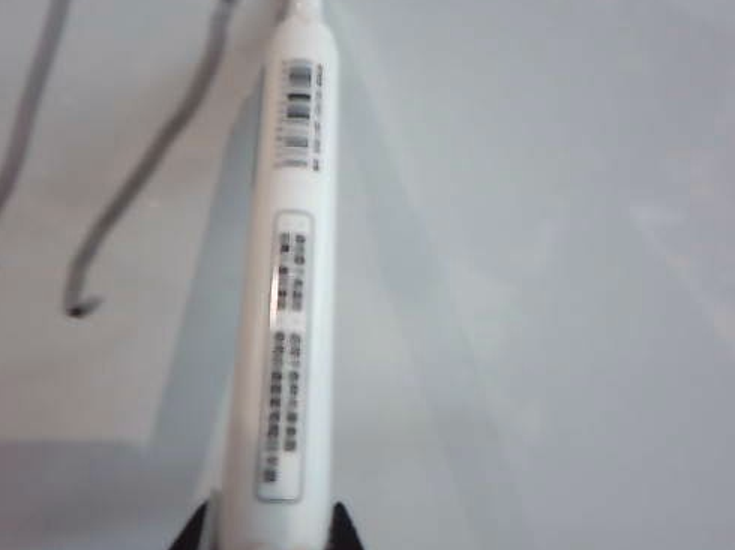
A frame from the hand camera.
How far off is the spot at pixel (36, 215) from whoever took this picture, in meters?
Around 0.177 m
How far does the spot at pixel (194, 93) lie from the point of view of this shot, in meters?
Around 0.160 m
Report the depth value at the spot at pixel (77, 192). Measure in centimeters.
Around 17.3 cm
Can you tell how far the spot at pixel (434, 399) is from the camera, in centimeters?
Around 17.8 cm
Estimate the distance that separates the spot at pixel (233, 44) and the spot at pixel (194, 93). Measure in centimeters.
Around 1.5 cm
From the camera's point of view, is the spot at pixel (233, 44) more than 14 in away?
Nope
